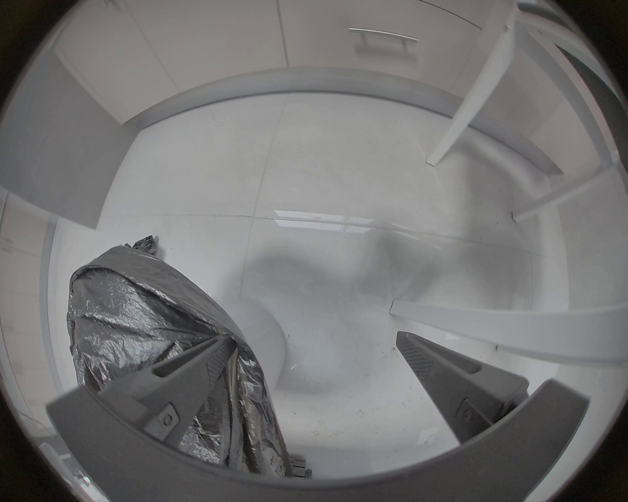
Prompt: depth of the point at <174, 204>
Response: 36 cm or so.

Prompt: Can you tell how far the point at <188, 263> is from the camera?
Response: 33 cm from the camera.

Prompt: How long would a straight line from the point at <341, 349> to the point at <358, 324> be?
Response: They're about 6 cm apart.

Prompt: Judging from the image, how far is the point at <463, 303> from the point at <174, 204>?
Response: Roughly 74 cm.

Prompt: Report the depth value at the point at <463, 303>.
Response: 29 cm from the camera.

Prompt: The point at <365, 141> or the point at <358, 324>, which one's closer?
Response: It looks like the point at <358, 324> is nearer.

